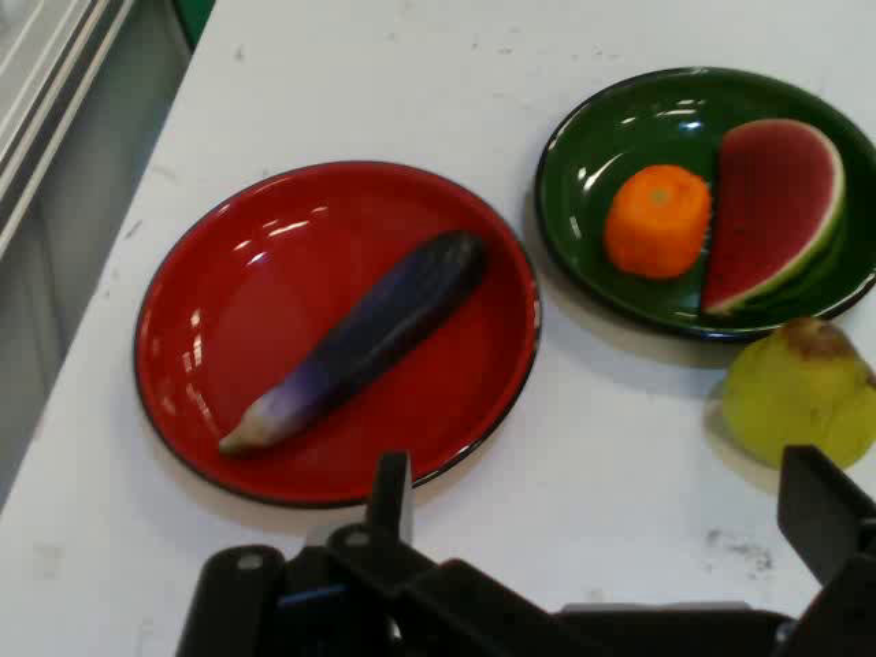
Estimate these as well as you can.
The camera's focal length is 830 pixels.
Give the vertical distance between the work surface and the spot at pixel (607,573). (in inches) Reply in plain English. Its height is 0.0 in.
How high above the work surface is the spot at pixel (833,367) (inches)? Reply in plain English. Its height is 3.2 in.
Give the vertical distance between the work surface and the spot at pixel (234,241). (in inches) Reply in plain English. Its height is 0.7 in.
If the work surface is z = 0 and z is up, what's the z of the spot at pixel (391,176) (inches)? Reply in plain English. It's 1.3 in up.
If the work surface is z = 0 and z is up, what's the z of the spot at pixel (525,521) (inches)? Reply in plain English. It's 0.0 in up.
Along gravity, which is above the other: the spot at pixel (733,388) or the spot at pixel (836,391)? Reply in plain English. It's the spot at pixel (836,391).
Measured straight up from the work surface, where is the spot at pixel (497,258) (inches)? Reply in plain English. It's 0.9 in up.
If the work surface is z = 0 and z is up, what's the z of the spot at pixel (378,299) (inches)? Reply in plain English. Its height is 1.7 in.
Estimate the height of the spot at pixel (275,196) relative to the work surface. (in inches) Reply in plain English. It's 1.1 in up.
